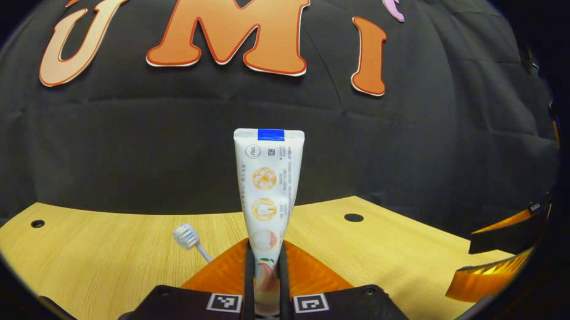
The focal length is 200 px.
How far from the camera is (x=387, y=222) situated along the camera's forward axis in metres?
0.507

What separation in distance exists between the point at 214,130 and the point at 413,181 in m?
0.899

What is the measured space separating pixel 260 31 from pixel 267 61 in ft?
0.300

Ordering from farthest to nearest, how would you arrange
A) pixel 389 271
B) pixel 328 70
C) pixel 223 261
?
1. pixel 328 70
2. pixel 389 271
3. pixel 223 261

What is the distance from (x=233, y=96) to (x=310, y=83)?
0.209m

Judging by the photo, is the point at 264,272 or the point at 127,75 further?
the point at 127,75

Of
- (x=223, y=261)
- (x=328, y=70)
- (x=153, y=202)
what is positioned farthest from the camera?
(x=328, y=70)

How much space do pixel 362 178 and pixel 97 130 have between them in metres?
0.832

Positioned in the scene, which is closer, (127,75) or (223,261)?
(223,261)

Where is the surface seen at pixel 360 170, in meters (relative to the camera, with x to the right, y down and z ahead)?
(0.274, 0.044, 0.673)

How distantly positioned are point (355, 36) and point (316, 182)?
0.552 m

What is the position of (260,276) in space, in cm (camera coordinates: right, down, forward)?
(-1.4, 8.7, 10.8)

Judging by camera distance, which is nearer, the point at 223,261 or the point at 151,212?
the point at 223,261

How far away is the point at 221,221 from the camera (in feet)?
1.501

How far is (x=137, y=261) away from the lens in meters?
0.239

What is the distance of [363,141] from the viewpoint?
2.085 feet

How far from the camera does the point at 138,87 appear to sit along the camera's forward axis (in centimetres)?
31.4

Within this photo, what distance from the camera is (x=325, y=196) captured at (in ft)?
2.122

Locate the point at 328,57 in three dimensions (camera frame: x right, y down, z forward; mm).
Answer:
(131, -326, 479)

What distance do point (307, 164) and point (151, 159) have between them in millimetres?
414

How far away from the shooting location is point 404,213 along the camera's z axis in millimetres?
824

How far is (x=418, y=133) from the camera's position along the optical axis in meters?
0.770

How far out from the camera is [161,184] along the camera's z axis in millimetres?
400
